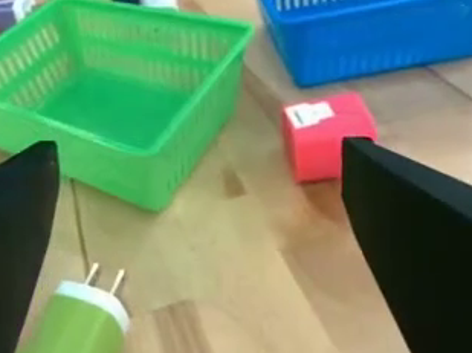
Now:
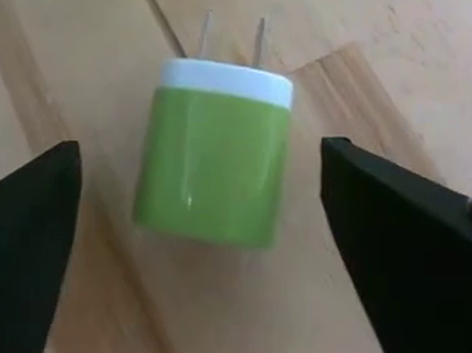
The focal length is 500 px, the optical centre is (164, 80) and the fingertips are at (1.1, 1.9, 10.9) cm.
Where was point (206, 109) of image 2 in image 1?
[68, 306]
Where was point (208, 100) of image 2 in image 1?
[71, 302]
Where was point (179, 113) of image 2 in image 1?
[55, 309]
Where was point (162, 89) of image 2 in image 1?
[53, 295]
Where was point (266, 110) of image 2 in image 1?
[98, 312]
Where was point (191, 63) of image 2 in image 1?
[70, 283]
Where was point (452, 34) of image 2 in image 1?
[254, 298]
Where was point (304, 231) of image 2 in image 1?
out of view
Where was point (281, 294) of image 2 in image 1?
out of view
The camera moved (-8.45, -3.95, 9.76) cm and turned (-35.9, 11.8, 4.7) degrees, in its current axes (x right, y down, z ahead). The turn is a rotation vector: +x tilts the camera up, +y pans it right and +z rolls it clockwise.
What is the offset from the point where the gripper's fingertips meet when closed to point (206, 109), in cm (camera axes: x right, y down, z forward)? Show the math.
Same point in image 1: (68, 306)
Lens distortion: small
Without the rotation = (68, 306) rotated by (35.9, -11.8, -4.7) degrees = (-30, -9)
Parallax in x = -30 − 206 = -236 px
Pixels from centre = -30 − 164 = -194 px
Depth = (focal length × move right − pixels from centre × move ahead) ÷ parallax = (500 × (-8.45) − (-194) × 9.76) ÷ (-236) = (-4225 − (-1893.44)) ÷ (-236) = -2331.56 ÷ (-236) = 9.9 cm
Right of the camera = (x − centre x) × depth ÷ focal length = (206 − 164) × 9.9 ÷ 500 = 0.8 cm
Down from the camera = (y − centre y) × depth ÷ focal length = (109 − 80) × 9.9 ÷ 500 = 0.6 cm
From the fingertips = (right, down, depth) − fingertips = (0.8, 0.6, 9.9) − (1.1, 1.9, 10.9) = (-0.3, -1.3, -1.0) cm
Between the fingers? maybe
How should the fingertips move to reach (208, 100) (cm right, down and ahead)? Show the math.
Same point in image 1: (71, 302)
Lens distortion: small
Without the rotation = (71, 302) rotated by (35.9, -11.8, -4.7) degrees = (-28, -13)
Parallax in x = -28 − 208 = -236 px
Pixels from centre = -28 − 164 = -192 px
Depth = (focal length × move right − pixels from centre × move ahead) ÷ parallax = (500 × (-8.45) − (-192) × 9.76) ÷ (-236) = (-4225 − (-1873.92)) ÷ (-236) = -2351.08 ÷ (-236) = 10.0 cm
Right of the camera = (x − centre x) × depth ÷ focal length = (208 − 164) × 10.0 ÷ 500 = 0.9 cm
Down from the camera = (y − centre y) × depth ÷ focal length = (100 − 80) × 10.0 ÷ 500 = 0.4 cm
From the fingertips = (right, down, depth) − fingertips = (0.9, 0.4, 10.0) − (1.1, 1.9, 10.9) = (-0.2, -1.5, -0.9) cm
Between the fingers? maybe
